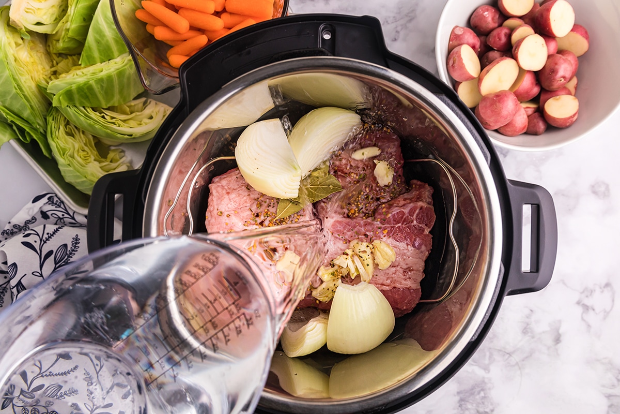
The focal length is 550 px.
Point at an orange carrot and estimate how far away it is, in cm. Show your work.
Pixel: (173, 34)
Opposite edges: (152, 33), (201, 34)
Span in pixels = sqrt((201 - 152)^2 + (34 - 33)^2) = 49 px
Physical span ≈ 4.3 cm
Distance from the camera = focal length * physical span / span in pixels = 550 * 4.3 / 49 = 48.3 cm
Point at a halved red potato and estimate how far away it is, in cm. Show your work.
Pixel: (497, 109)
Opposite edges: (478, 120), (516, 99)
Span in pixels = sqrt((516 - 478)^2 + (120 - 99)^2) = 43 px
Physical span ≈ 3.7 cm
Distance from the camera = focal length * physical span / span in pixels = 550 * 3.7 / 43 = 47.3 cm
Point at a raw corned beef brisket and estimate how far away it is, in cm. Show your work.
Pixel: (349, 215)
Opposite edges: (210, 189), (429, 231)
Span in pixels = sqrt((429 - 210)^2 + (231 - 189)^2) = 223 px
Physical span ≈ 19.1 cm
Distance from the camera = focal length * physical span / span in pixels = 550 * 19.1 / 223 = 47.1 cm
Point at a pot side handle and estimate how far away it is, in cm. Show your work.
Pixel: (537, 238)
Opposite edges: (529, 292), (533, 185)
Span in pixels = sqrt((533 - 529)^2 + (292 - 185)^2) = 107 px
Physical span ≈ 7.9 cm
Distance from the camera = focal length * physical span / span in pixels = 550 * 7.9 / 107 = 40.6 cm
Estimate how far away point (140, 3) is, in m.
0.491
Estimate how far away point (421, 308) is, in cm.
47.0
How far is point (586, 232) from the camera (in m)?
0.558
